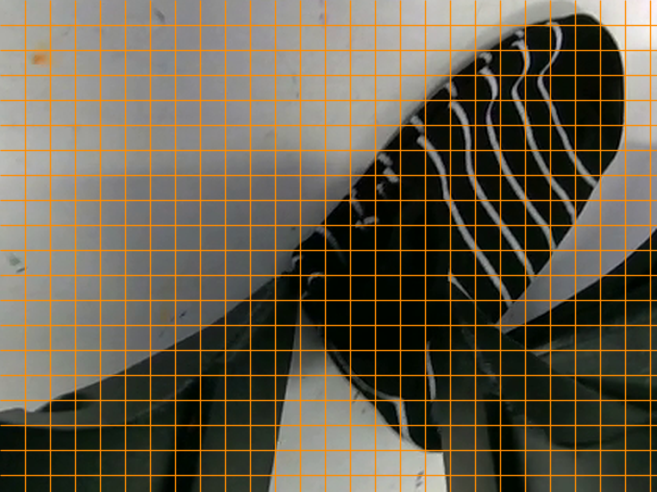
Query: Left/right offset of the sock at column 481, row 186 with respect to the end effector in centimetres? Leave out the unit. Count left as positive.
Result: -3.2
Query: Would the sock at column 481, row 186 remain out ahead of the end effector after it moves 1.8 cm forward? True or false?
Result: True
